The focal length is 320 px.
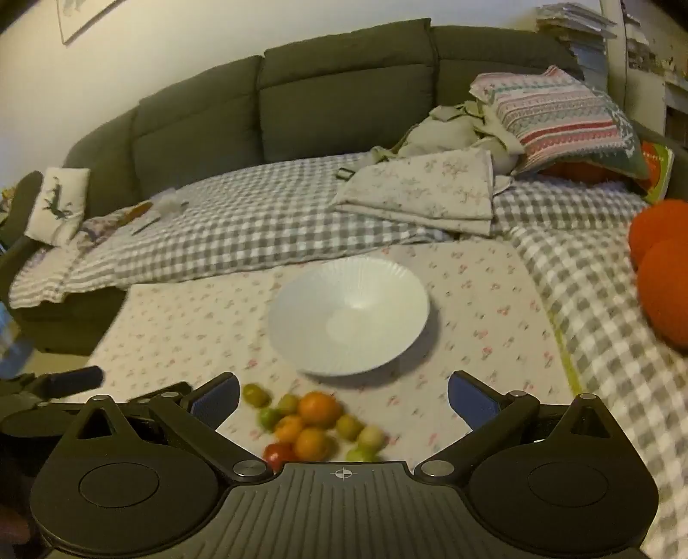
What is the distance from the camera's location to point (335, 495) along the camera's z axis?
0.050 metres

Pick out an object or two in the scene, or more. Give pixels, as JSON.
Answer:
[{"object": "red fruit", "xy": [278, 454]}]

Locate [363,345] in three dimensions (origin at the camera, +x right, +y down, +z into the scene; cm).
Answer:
(2.3, 6.2, 40.9)

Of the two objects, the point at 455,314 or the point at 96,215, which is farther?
the point at 96,215

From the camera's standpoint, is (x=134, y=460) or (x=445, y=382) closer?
(x=134, y=460)

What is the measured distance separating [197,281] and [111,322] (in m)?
0.387

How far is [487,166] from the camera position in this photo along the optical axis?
1.850 feet

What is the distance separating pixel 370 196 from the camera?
0.582 meters

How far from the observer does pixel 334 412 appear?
0.324m

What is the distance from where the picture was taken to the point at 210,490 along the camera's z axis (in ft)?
0.156

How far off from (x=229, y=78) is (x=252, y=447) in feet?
3.790

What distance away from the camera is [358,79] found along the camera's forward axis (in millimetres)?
823

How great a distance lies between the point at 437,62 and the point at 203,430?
108.6 centimetres

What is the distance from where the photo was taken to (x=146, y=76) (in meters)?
0.964

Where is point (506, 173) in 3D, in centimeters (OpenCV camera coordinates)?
(34.2, -26.3, 58.4)

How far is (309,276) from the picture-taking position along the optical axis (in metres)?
0.487

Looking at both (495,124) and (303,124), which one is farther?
(303,124)

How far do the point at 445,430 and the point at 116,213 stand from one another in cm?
134.0
